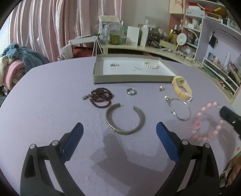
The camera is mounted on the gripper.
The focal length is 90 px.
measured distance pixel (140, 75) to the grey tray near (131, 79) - 2.8 centimeters.
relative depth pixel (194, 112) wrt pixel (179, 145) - 12.5 centimeters.
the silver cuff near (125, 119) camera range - 16.8 centimeters.
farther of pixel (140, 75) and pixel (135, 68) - Pixel (135, 68).
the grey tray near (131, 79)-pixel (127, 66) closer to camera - The grey tray near (131, 79).
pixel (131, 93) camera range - 22.3 centimeters.
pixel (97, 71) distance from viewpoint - 28.5 centimeters.
